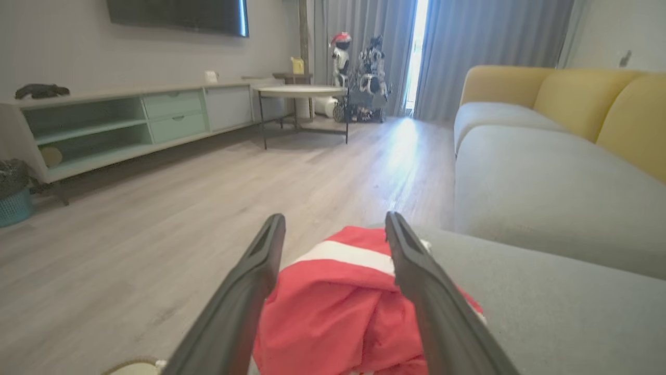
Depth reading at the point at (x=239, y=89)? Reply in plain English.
Approximately 214 cm.
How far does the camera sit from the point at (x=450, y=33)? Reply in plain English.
Roughly 307 cm from the viewpoint.
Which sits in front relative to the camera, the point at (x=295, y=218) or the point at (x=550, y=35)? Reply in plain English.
Should be the point at (x=295, y=218).
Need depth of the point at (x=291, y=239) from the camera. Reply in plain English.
Looks like 102 cm.
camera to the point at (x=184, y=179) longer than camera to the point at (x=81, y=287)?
Yep.
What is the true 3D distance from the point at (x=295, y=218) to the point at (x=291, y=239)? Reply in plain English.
~16 cm
